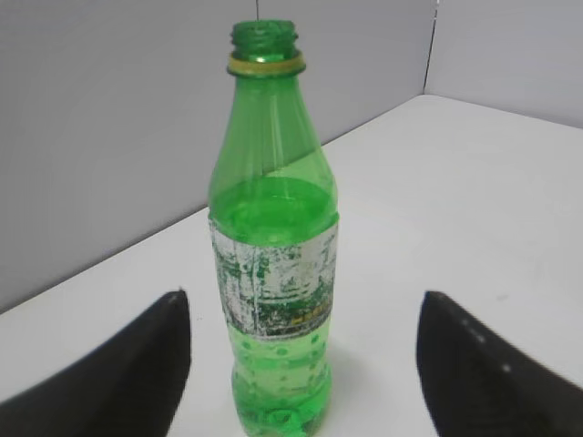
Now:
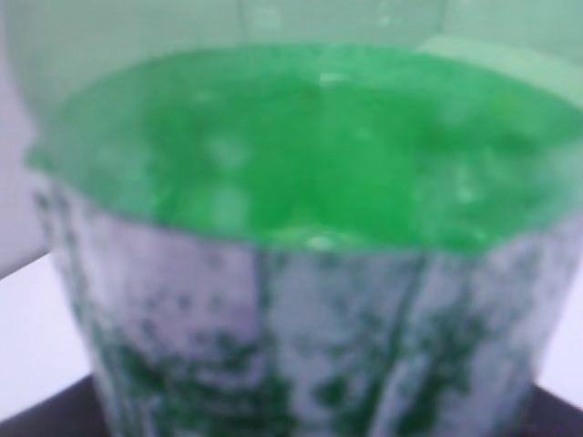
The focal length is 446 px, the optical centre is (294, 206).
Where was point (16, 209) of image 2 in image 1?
[121, 216]
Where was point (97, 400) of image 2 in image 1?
on the gripper
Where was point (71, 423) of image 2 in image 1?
on the gripper
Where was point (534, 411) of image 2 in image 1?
on the gripper
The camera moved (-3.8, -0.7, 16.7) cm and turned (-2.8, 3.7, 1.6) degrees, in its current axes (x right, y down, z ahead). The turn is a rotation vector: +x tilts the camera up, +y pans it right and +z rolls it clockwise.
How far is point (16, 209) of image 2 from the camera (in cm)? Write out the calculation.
In image 1: (121, 216)
Lens distortion: small
With the camera's turn undone = (121, 216) rotated by (2.8, -3.7, -1.6) degrees = (87, 200)
Disparity in x = 87 - 16 = 71 px
Pixels from centre = 87 - 294 = -207 px
Depth = (focal length * move right - pixels from centre * move ahead) / disparity = (446 * (-3.8) - (-207) * 16.7) / 71 = (-1694.8 - (-3456.9)) / 71 = 1762.1 / 71 = 24.8 cm
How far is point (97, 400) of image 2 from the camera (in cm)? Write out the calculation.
In image 1: it moves with the camera, so can't triangulate
Depth by eye ~ 7.0 cm
